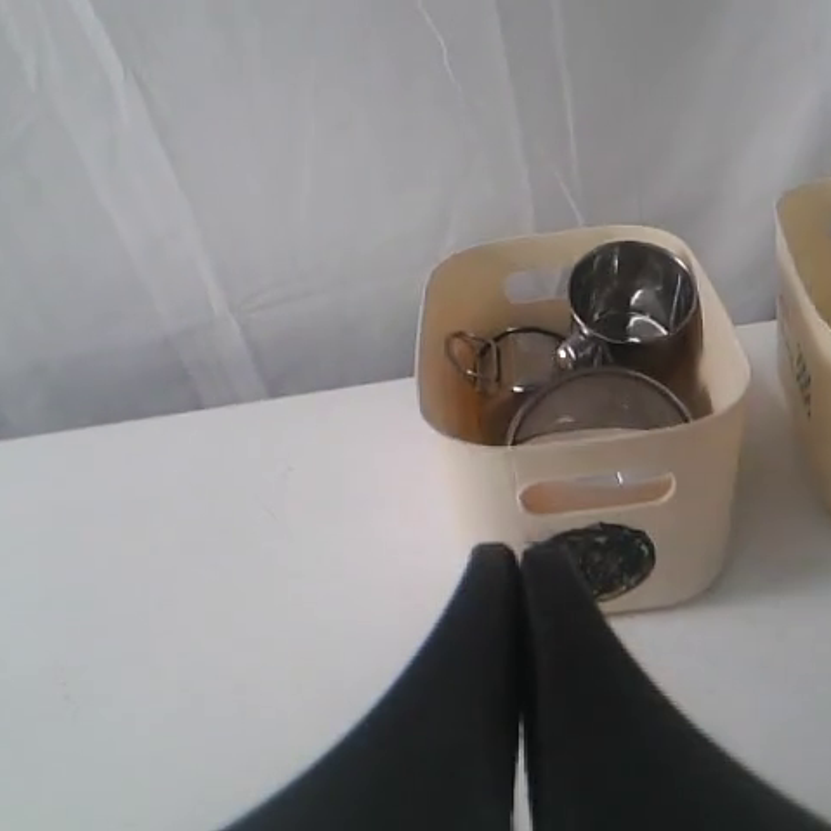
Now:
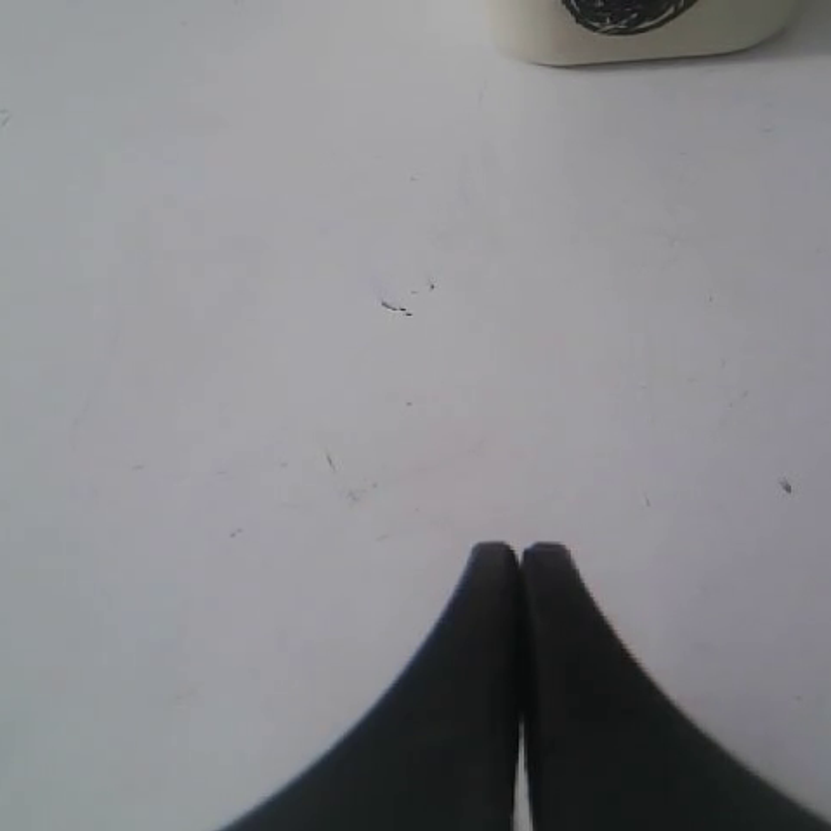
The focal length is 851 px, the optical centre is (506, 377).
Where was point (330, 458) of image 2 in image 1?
out of view
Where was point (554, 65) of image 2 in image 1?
hidden
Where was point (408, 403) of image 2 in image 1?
out of view
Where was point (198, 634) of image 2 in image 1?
out of view
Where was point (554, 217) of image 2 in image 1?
hidden
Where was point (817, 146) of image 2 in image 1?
[759, 714]
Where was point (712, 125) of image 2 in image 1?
[671, 689]
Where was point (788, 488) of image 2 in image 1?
out of view
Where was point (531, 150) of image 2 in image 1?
hidden
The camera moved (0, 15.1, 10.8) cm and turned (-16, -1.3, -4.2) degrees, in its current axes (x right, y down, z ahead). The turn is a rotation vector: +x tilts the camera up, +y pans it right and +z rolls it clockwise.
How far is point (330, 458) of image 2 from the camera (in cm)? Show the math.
Same point in image 1: out of view, so can't triangulate
Estimated depth ≈ 27.1 cm
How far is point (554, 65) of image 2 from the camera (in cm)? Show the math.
Same point in image 1: hidden, so can't triangulate
Estimated depth ≈ 41.2 cm
